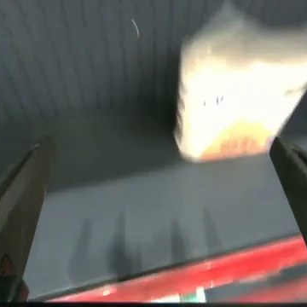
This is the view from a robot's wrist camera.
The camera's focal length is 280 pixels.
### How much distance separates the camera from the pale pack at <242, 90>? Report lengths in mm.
about 338 mm

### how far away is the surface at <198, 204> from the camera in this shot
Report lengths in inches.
about 15.6 in

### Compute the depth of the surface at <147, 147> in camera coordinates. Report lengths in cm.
about 45.9 cm

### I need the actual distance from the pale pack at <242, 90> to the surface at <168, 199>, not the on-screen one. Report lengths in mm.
about 179 mm

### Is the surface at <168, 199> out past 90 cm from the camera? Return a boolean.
false

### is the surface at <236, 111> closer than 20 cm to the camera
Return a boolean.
false

